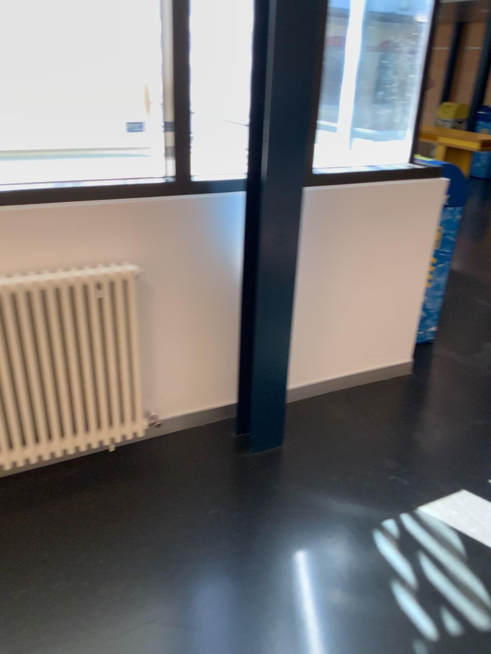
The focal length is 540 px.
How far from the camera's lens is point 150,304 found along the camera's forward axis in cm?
219

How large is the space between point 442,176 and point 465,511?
170 centimetres

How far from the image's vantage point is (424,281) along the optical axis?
3.28 m

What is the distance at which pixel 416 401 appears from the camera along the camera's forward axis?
9.11 ft

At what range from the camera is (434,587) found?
1.75 metres

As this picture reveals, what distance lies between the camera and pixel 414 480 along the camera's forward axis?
2.22 metres

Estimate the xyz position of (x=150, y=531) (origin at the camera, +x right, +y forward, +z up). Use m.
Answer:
(-0.33, 1.93, -0.75)

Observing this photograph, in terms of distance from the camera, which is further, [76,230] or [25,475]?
[25,475]

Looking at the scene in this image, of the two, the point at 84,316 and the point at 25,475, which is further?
the point at 25,475

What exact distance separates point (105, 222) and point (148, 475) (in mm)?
1018

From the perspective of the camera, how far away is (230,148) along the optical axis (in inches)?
77.0

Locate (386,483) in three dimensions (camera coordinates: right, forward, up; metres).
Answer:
(0.57, 2.20, -0.66)

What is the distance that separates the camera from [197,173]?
6.78ft

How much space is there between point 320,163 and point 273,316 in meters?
0.74

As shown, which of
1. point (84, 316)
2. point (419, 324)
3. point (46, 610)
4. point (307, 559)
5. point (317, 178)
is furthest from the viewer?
point (419, 324)

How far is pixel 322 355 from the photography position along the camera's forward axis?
9.06 feet

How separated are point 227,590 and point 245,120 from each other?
155cm

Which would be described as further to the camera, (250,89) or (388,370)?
(388,370)

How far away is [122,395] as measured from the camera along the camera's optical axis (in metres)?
2.19

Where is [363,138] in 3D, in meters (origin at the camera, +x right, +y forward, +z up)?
(0.54, 2.45, 0.82)

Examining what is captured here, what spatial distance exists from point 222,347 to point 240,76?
1.07 meters

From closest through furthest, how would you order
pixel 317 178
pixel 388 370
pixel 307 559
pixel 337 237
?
pixel 307 559 < pixel 317 178 < pixel 337 237 < pixel 388 370

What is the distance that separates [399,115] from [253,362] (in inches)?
53.6
